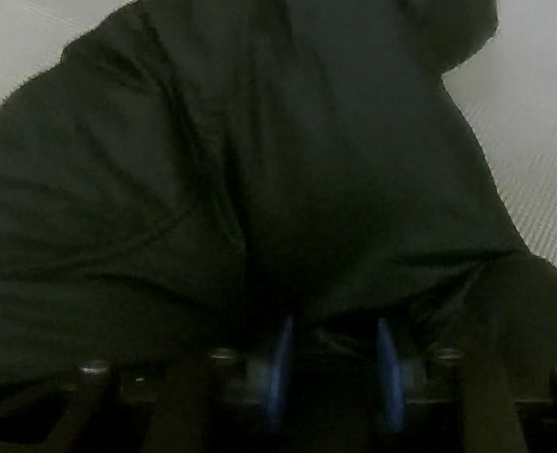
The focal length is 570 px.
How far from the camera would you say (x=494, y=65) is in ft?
1.027

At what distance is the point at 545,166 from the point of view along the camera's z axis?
0.856 feet

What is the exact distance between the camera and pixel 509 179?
0.252m

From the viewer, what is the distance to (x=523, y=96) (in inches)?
11.67

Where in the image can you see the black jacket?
(218, 112)

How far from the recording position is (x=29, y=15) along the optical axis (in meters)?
0.334
